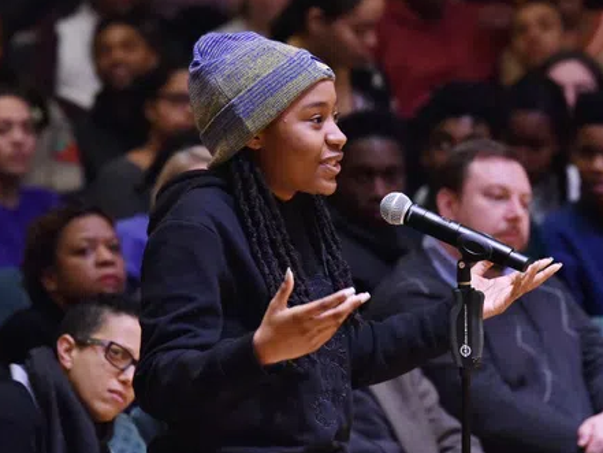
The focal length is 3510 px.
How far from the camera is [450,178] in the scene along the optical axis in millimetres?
8523

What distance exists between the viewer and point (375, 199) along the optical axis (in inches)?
381

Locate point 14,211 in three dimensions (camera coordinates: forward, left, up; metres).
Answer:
(11.51, 0.94, 0.05)

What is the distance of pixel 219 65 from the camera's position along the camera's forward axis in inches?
215

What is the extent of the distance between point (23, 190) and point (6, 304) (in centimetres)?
195

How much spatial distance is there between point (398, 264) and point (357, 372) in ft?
9.85

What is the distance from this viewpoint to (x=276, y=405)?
17.1ft

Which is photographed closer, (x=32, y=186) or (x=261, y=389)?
(x=261, y=389)

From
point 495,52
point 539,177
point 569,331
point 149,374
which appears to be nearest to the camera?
point 149,374

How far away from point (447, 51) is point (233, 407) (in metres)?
8.24

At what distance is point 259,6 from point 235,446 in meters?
8.08

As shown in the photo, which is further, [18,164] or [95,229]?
[18,164]

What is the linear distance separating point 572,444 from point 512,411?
16cm

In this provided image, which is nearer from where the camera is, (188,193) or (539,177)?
(188,193)

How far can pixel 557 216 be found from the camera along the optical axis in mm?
10594

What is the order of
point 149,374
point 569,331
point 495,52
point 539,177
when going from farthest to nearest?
point 495,52 → point 539,177 → point 569,331 → point 149,374

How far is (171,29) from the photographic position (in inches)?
559

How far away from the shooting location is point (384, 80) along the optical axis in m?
12.4

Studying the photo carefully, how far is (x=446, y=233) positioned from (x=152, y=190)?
19.4ft

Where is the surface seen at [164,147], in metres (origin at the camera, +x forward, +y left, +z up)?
(11.28, 0.44, 0.25)

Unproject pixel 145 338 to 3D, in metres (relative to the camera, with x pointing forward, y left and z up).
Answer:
(5.20, 0.23, -0.17)

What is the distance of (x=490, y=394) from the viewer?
7.98 m

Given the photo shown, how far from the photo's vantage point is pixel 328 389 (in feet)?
17.6
